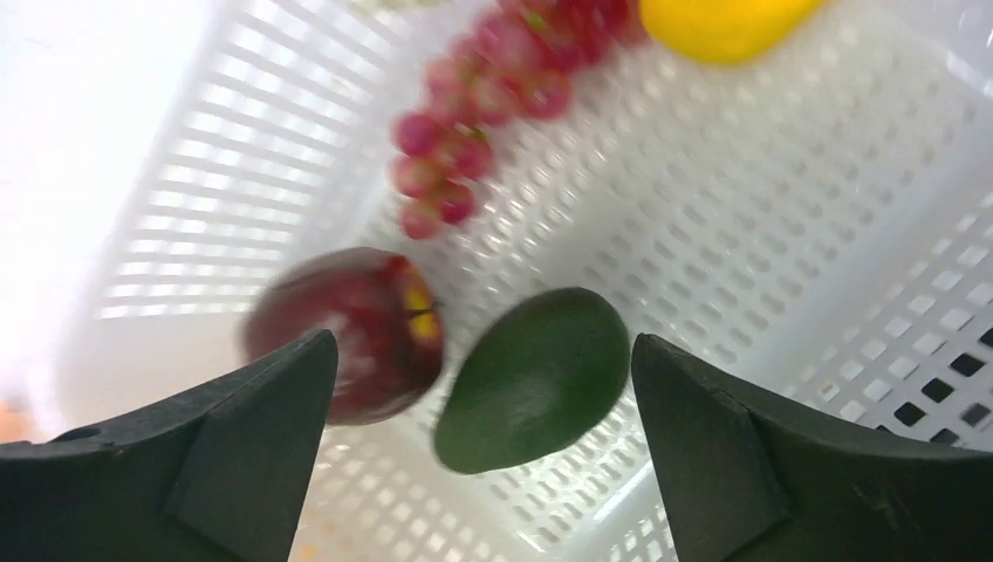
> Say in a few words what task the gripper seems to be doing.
picking produce from a basket
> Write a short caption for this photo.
Gripper over fruit in a white plastic basket
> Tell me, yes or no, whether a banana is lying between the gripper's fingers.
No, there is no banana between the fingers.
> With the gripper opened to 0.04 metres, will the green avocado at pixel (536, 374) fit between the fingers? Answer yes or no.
No.
